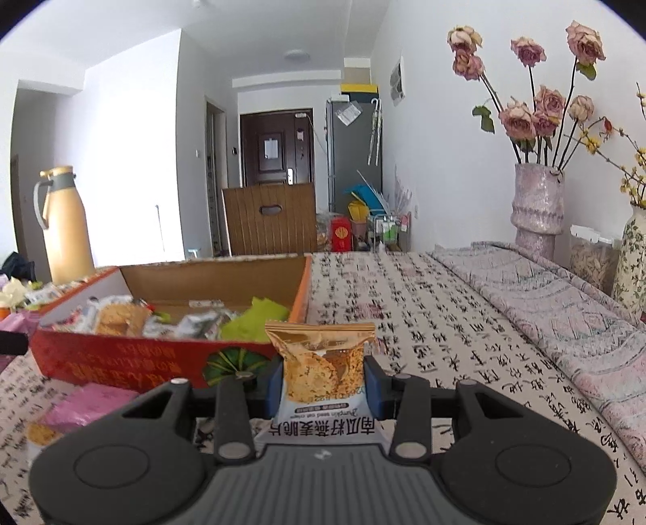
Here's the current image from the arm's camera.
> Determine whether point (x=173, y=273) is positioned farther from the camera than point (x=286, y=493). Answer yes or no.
yes
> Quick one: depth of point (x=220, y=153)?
approx. 359.5 cm
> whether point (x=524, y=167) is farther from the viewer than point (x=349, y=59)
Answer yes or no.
no
